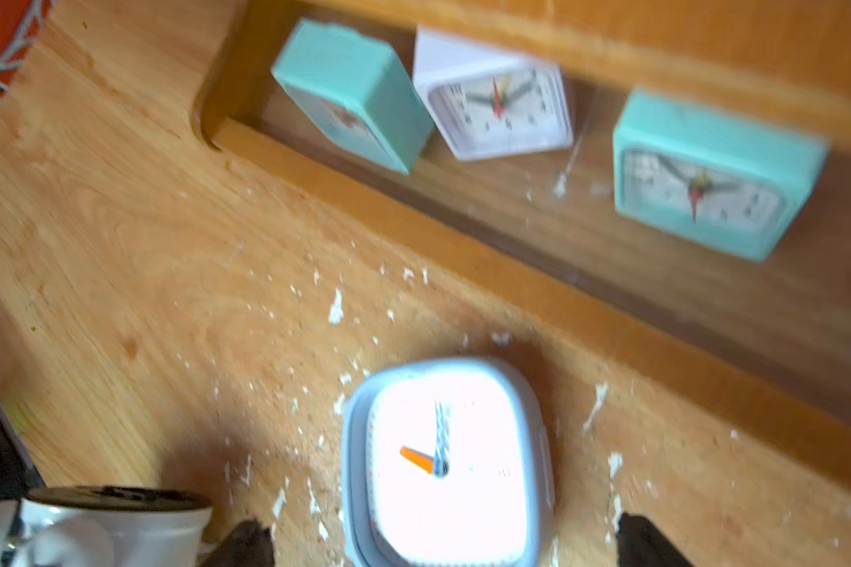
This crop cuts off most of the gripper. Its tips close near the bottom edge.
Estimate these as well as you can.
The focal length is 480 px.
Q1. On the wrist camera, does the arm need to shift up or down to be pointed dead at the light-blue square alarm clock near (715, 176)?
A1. Up

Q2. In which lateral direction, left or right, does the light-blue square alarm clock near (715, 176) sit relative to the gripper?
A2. Right

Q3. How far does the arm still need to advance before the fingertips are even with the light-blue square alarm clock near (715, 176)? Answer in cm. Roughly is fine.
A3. 9 cm

